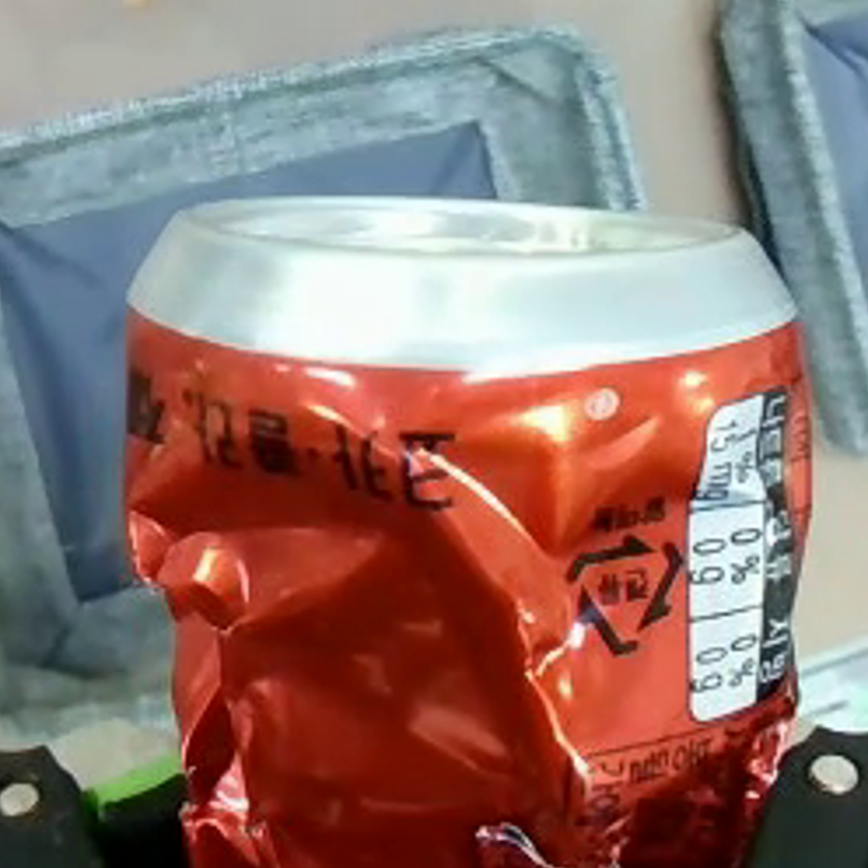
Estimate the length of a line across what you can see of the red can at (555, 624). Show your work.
Actual span ≈ 5.3 cm
Opposite edges: (173, 624), (792, 624)
Apparent span = 792 − 173 = 619 px
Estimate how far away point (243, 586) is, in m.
0.10
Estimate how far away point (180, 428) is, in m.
0.10
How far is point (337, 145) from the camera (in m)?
0.51
